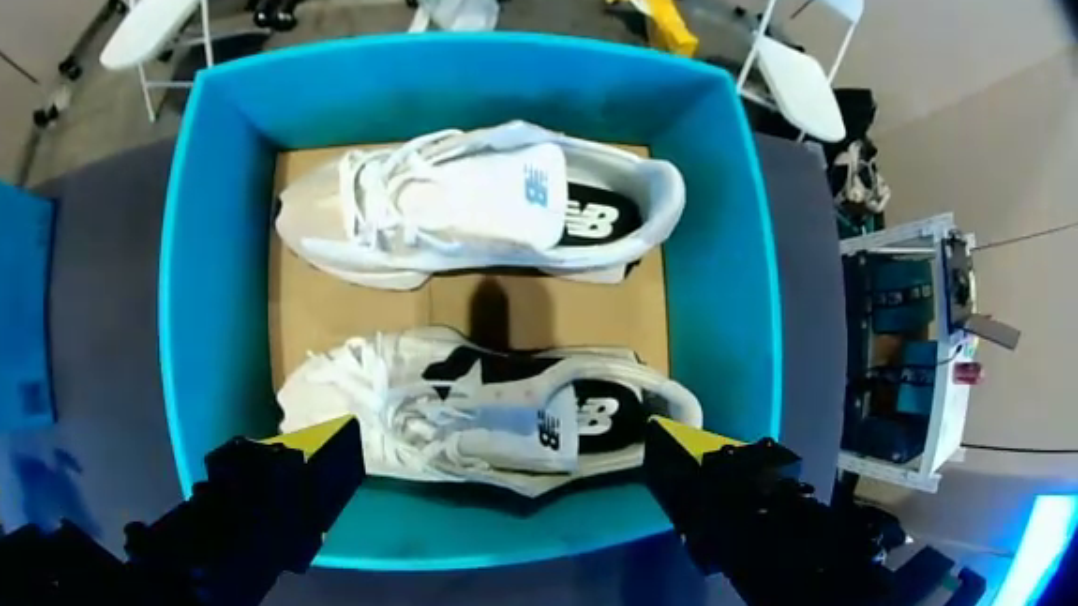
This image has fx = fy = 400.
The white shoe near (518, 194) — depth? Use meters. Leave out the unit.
0.226
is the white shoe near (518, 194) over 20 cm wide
No
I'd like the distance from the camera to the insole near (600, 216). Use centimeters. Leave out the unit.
29.8
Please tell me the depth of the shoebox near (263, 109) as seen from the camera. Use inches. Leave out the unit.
9.3
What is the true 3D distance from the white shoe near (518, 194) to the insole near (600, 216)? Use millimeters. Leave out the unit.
98
